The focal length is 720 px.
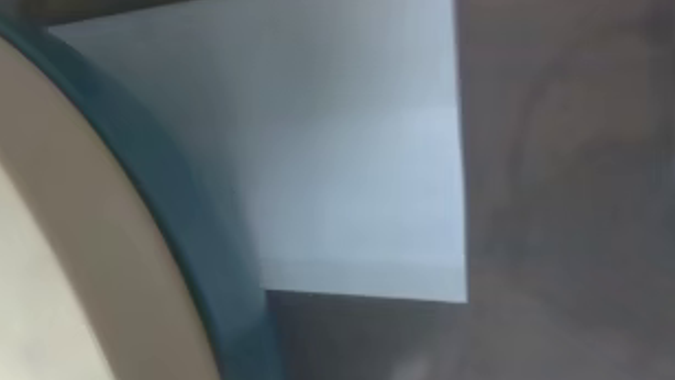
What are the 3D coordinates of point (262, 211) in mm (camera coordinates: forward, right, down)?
(174, -19, 5)

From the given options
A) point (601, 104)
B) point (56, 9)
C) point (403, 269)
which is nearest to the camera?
point (601, 104)

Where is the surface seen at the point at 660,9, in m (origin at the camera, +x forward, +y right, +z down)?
(0.135, 0.056, -0.032)

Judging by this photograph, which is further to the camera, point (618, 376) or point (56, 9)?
point (56, 9)

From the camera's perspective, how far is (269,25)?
16.5 cm

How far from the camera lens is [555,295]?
15.0 centimetres

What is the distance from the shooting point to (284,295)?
17.5 centimetres

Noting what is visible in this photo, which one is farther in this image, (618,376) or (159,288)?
(618,376)

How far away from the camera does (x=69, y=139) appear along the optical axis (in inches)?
4.84

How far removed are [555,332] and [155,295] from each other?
83 mm

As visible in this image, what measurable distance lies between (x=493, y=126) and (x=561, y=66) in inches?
0.66

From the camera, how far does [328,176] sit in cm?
16.5

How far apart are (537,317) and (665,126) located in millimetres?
45

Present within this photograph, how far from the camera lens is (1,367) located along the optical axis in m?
0.209

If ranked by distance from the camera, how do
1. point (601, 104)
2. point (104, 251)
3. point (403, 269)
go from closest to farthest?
point (104, 251) < point (601, 104) < point (403, 269)

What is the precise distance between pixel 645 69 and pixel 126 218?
97 millimetres

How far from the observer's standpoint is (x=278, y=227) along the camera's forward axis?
0.567ft

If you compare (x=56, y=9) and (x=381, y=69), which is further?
(x=56, y=9)

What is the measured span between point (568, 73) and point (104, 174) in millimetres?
89

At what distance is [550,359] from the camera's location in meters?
0.153

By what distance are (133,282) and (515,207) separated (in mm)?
78

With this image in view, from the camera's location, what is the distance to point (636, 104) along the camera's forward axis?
0.454 ft

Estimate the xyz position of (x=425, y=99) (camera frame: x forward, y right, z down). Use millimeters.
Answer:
(153, 18, -19)
